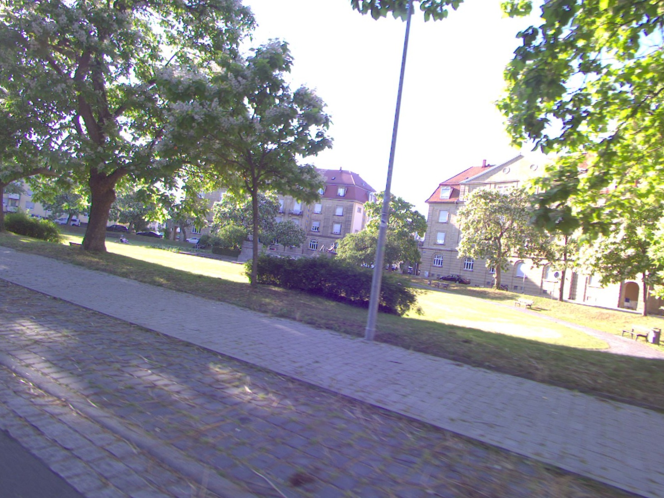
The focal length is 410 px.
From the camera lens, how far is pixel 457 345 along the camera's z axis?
22.4 ft

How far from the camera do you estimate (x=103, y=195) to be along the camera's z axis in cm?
1625

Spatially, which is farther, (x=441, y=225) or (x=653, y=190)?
(x=441, y=225)

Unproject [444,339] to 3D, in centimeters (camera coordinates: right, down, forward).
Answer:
(200, 154, 710)

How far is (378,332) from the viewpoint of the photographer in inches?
292

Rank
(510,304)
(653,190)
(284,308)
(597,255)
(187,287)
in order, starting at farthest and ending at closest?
(510,304)
(597,255)
(653,190)
(187,287)
(284,308)

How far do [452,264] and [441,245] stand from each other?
4494mm

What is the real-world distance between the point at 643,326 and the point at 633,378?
2441 cm

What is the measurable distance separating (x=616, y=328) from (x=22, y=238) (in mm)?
33963

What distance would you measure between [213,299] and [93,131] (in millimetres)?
10001

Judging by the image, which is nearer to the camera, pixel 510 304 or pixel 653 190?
pixel 653 190

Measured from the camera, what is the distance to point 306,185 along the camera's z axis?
1169 centimetres

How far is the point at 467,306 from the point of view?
29642mm

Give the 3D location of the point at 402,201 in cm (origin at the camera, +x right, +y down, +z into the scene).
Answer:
(1066, -680, 6149)

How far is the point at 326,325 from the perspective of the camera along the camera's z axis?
7892mm

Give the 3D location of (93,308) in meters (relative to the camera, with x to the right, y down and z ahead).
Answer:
(-4.23, 1.03, 7.53)

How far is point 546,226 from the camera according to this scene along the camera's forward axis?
8.66 metres

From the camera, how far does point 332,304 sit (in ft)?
33.2

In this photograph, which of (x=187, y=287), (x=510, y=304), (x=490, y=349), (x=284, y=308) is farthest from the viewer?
(x=510, y=304)

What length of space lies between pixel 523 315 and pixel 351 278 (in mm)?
21451

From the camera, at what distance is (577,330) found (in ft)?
73.0

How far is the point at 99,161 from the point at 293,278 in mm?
6810

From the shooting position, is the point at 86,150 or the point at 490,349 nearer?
the point at 490,349
